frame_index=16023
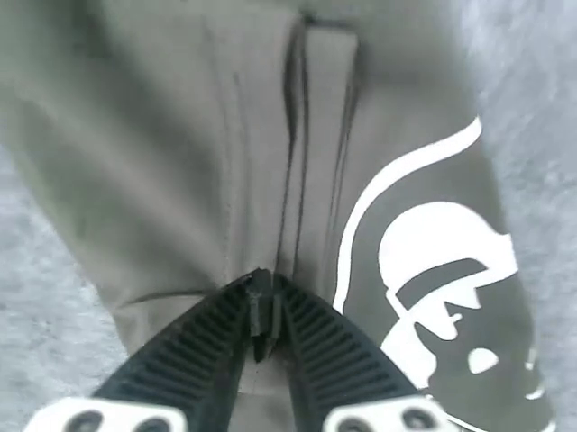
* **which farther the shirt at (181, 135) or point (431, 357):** Point (431, 357)
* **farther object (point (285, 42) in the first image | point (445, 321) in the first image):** Point (445, 321) in the first image
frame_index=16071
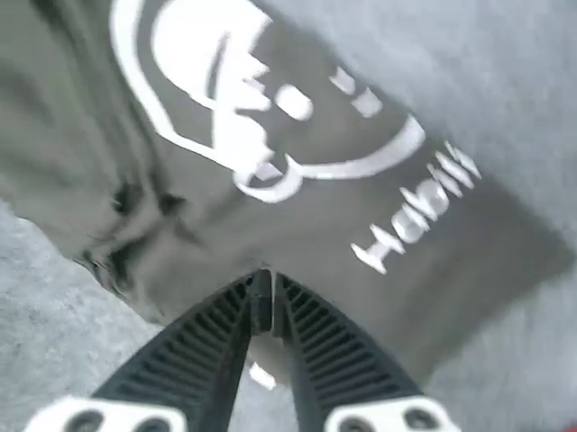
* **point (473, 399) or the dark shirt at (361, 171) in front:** The dark shirt at (361, 171)
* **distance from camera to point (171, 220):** 7.6 inches
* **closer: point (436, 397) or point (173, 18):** Point (173, 18)
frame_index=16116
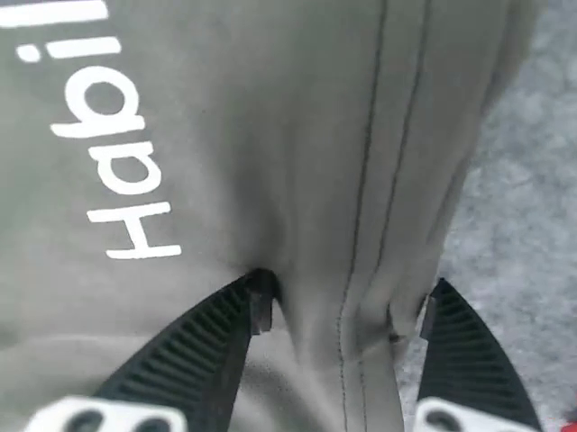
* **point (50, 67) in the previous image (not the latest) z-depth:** 6.7 inches
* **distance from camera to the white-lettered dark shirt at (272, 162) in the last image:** 3.6 inches
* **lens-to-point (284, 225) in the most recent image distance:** 4.1 inches
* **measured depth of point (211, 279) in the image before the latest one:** 7.8 inches
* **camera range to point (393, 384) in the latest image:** 5.5 inches
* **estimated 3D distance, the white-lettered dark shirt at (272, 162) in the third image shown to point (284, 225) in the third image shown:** 0.7 inches
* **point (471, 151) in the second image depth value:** 7.3 inches
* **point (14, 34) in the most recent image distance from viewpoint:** 3.0 inches
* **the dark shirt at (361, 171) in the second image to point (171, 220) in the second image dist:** 3.6 inches
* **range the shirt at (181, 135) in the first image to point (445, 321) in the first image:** 4.2 inches
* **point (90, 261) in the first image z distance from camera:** 5.3 inches
